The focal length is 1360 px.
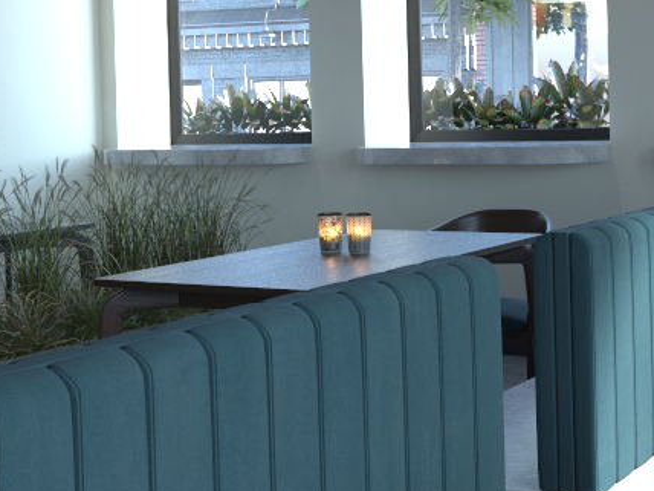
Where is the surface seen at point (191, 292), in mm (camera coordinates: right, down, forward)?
(-364, 125, 3709)

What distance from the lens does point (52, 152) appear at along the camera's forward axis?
24.2ft

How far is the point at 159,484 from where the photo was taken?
146cm

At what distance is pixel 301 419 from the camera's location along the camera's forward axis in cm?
169

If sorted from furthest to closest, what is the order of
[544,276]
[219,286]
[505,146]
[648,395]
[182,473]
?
[505,146] > [219,286] > [648,395] > [544,276] > [182,473]

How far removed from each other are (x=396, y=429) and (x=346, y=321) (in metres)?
0.21

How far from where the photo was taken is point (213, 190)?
7.34m

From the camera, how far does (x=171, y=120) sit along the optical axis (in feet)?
26.4

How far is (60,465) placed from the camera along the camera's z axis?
1333mm

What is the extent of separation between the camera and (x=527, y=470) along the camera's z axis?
2793 millimetres

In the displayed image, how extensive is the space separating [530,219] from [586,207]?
119 cm

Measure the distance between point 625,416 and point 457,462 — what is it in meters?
0.74

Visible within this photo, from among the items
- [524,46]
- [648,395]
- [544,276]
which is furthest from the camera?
[524,46]

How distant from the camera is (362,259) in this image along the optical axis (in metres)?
3.95

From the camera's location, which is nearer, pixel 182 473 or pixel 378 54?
pixel 182 473

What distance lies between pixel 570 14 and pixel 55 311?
339 centimetres

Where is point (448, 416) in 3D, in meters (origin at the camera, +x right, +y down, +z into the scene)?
(0.18, 0.25, 2.03)

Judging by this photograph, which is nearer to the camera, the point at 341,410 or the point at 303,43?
the point at 341,410

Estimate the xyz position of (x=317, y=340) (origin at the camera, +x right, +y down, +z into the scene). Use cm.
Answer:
(-1, 12, 173)

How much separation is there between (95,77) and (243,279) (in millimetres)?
4332

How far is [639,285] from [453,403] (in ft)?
2.79

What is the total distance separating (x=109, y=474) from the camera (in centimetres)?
139

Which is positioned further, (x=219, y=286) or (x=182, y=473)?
(x=219, y=286)
